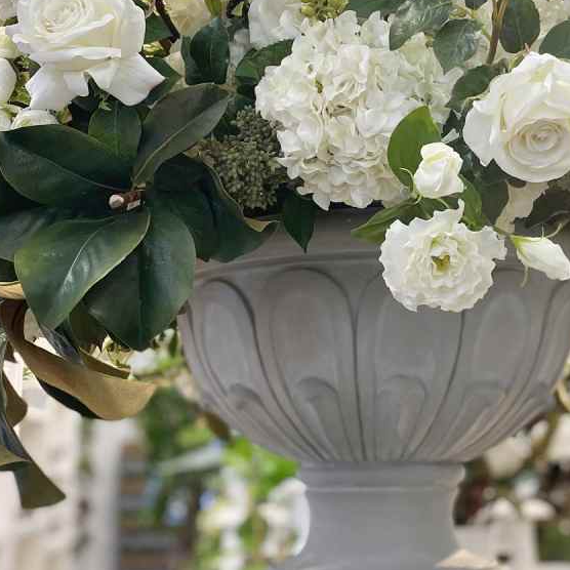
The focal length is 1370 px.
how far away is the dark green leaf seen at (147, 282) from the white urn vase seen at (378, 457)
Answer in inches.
11.6 inches.

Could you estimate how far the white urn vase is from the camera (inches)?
44.8 inches.

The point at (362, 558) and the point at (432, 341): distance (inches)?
8.2 inches.

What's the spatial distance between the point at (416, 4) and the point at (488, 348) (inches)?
11.5 inches.

